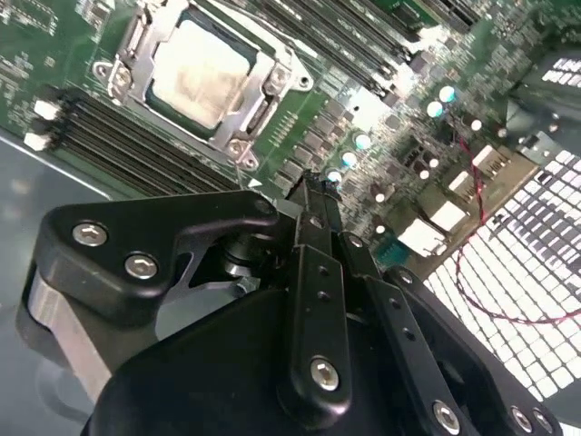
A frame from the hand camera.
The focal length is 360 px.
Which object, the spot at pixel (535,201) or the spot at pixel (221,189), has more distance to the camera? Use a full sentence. In terms of distance to the camera, between the spot at pixel (535,201) and the spot at pixel (221,189) the larger belongs to the spot at pixel (221,189).
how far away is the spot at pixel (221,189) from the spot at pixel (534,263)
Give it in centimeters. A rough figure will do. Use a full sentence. The 3D distance between the spot at pixel (534,263) and the spot at pixel (221,189) comes to 17 centimetres.
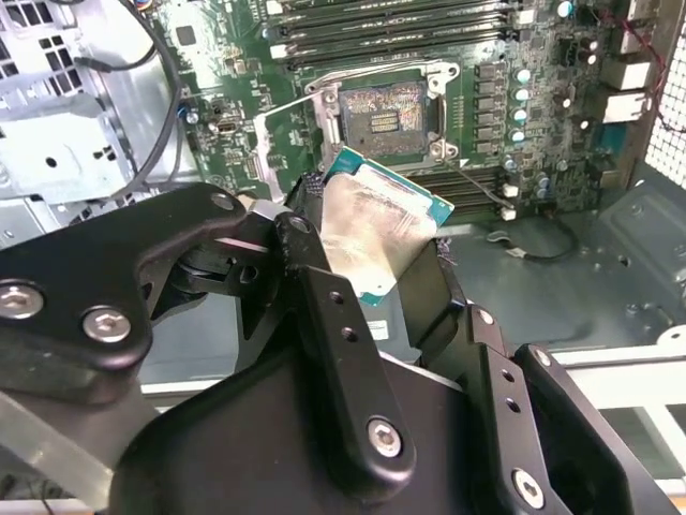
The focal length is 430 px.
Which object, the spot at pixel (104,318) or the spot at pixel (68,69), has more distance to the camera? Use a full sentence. In terms of distance to the camera, between the spot at pixel (104,318) and the spot at pixel (68,69) the larger belongs to the spot at pixel (68,69).
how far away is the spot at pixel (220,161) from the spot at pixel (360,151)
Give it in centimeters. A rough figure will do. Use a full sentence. The 3D distance between the spot at pixel (360,151) and the spot at pixel (220,161) comes to 11 centimetres.
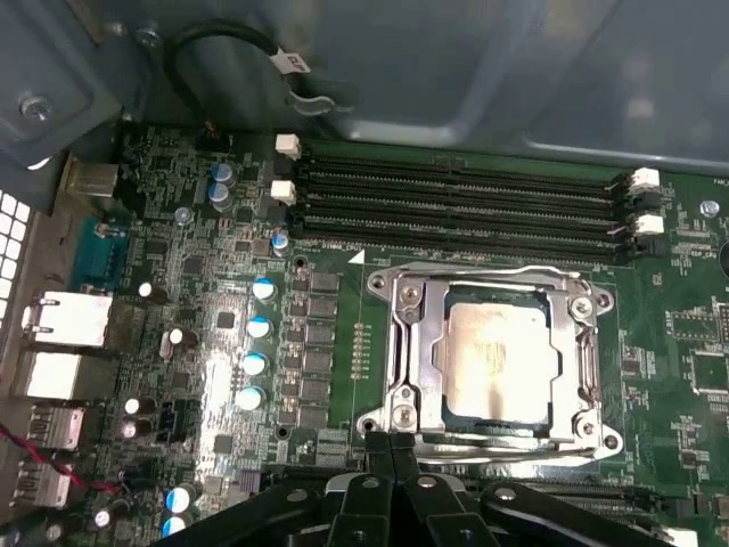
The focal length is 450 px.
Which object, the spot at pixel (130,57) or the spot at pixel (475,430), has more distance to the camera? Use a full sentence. In terms of distance to the camera, between the spot at pixel (130,57) and the spot at pixel (475,430) the larger belongs to the spot at pixel (475,430).
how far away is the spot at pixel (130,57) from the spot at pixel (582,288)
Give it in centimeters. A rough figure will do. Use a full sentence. The 3D distance between the spot at pixel (582,288) and the spot at pixel (130,57) comes to 19 centimetres.
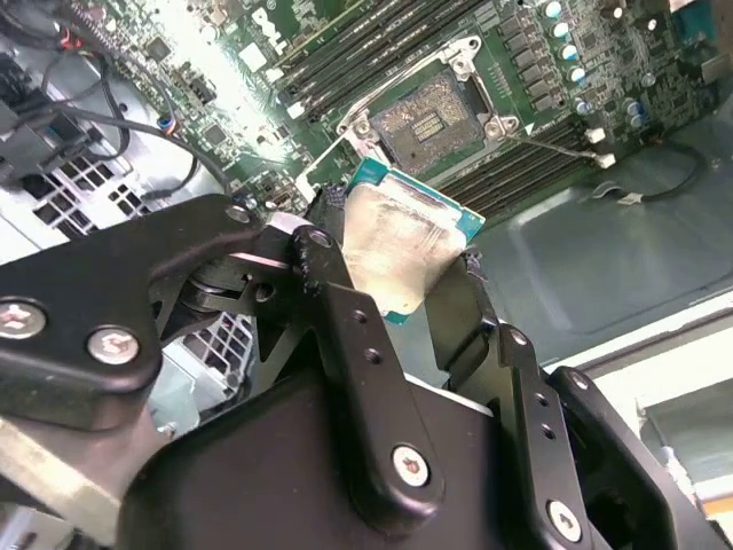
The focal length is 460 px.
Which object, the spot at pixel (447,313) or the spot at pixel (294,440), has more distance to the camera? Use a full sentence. In terms of distance to the camera, between the spot at pixel (447,313) and the spot at pixel (294,440) the larger belongs to the spot at pixel (447,313).
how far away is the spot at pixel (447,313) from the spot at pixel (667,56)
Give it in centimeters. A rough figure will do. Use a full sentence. The 3D distance between the spot at pixel (667,56) and the spot at pixel (447,313) comes to 25 centimetres.
